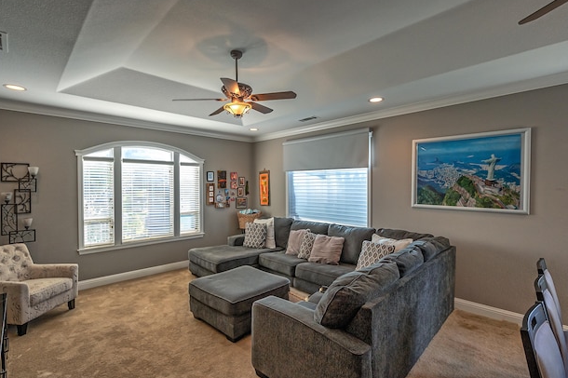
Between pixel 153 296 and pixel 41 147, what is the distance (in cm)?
258

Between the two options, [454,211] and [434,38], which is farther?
[454,211]

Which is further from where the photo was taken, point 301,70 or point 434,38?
point 301,70

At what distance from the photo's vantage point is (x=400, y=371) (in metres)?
2.06

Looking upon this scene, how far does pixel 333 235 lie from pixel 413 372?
208cm

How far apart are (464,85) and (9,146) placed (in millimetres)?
5601

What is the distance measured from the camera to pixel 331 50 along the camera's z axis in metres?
2.52

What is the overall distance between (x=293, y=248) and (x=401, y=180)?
6.27ft

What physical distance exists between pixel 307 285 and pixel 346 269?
0.57 m

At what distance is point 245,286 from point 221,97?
7.99 ft

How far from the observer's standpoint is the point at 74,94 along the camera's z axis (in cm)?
330

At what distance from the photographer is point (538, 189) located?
2.87m

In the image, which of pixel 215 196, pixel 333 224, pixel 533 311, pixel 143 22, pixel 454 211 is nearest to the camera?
pixel 533 311

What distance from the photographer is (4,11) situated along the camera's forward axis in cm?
177

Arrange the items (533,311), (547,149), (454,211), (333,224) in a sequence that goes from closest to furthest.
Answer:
(533,311)
(547,149)
(454,211)
(333,224)

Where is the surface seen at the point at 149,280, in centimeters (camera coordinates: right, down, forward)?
(-219, 149, 448)

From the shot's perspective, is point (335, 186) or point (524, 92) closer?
point (524, 92)

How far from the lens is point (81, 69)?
2722 mm

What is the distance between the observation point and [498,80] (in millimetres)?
2831

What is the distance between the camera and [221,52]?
8.21 feet

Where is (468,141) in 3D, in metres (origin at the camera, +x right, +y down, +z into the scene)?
(2.22, -0.58, 3.29)

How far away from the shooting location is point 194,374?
7.39 ft

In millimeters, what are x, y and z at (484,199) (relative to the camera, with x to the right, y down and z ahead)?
(2343, 125, 3193)
